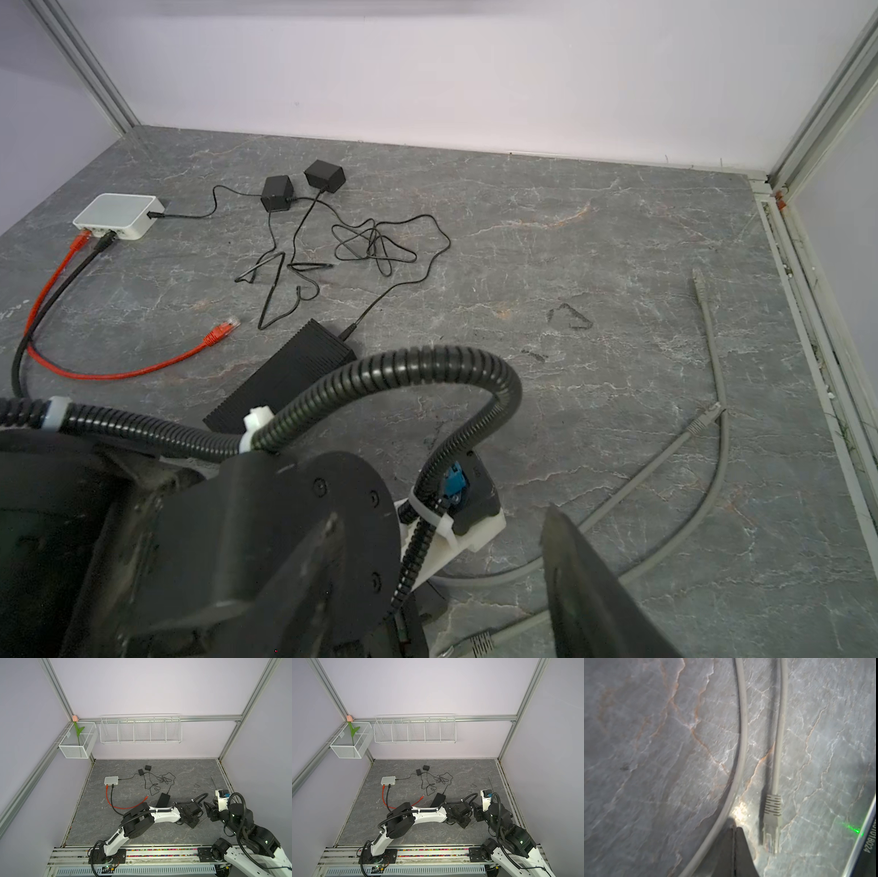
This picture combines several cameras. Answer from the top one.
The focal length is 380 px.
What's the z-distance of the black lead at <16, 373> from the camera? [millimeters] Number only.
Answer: 450
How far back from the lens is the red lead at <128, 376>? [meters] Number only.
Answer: 0.436
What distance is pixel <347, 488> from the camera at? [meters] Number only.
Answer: 0.142
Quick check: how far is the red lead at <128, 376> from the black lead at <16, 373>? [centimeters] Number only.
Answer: 14.0
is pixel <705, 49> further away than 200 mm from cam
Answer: Yes
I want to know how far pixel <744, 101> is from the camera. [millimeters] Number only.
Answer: 511
